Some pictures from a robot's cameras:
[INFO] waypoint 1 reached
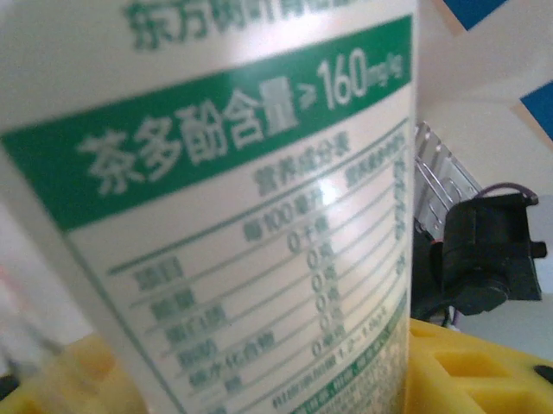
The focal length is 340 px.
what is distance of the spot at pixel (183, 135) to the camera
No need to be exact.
About 0.04 m from the camera.
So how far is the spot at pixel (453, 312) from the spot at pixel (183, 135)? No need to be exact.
Estimated: 0.43 m.
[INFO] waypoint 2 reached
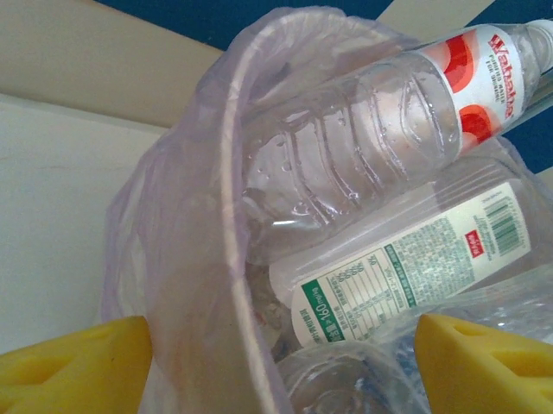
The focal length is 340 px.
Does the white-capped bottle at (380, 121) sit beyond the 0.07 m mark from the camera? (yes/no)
yes
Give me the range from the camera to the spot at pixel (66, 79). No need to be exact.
Somewhere near 0.37 m.
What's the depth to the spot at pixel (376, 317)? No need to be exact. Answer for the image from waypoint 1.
The depth is 0.06 m.
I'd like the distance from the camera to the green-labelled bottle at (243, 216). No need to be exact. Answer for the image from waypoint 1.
Depth: 0.05 m.
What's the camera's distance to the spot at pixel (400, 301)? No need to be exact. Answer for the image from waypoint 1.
I'd estimate 0.07 m.
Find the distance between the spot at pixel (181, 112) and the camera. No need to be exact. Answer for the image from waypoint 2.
Approximately 0.46 m.
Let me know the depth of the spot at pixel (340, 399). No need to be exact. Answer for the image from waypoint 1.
Maybe 0.06 m.
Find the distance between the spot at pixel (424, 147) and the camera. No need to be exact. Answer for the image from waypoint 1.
The camera is 0.54 m from the spot at pixel (424, 147).
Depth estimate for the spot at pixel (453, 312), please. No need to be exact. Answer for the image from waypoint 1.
About 0.39 m.
